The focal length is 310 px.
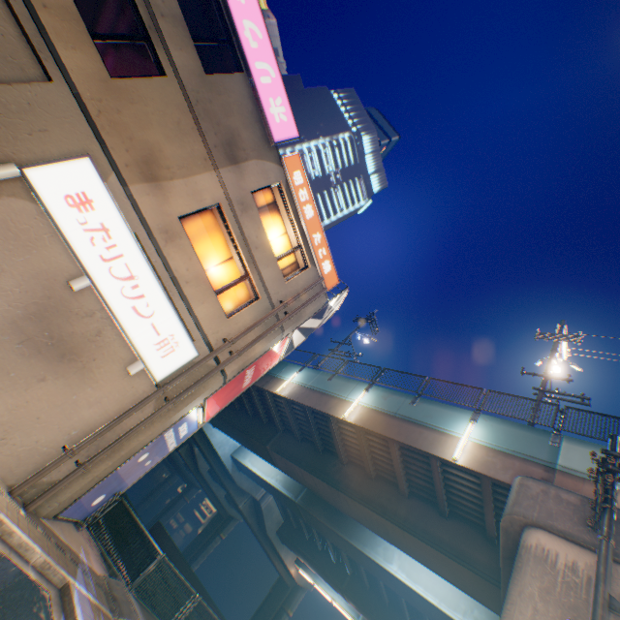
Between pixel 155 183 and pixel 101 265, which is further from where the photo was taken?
pixel 155 183

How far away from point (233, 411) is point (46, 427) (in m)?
16.8

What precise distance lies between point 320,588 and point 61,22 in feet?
142

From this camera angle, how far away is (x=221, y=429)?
82.8 ft

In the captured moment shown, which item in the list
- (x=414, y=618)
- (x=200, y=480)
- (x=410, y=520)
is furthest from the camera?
(x=200, y=480)

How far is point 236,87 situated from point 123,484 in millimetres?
14252

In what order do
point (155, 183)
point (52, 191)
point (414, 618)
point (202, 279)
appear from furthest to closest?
point (414, 618) → point (202, 279) → point (155, 183) → point (52, 191)

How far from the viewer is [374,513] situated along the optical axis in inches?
544

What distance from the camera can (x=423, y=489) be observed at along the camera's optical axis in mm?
13109

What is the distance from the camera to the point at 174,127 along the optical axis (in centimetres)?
946

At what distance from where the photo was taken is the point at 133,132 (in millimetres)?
8695

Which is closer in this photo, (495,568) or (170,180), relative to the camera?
(170,180)

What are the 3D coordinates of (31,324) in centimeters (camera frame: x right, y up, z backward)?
(-666, -34, -741)

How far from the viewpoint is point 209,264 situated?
1109 cm

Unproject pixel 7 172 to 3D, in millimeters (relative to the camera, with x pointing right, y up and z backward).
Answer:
(-6550, 2966, -6707)

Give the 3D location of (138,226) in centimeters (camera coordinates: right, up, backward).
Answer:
(-494, 241, -890)

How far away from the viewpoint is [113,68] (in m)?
8.95

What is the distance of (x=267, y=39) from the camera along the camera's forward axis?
11.4 m

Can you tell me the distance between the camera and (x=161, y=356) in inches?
366

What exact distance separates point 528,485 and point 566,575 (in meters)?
2.09

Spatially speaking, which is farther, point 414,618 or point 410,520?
point 414,618

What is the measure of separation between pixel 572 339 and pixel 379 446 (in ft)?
35.0

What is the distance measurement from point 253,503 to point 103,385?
28.7 metres
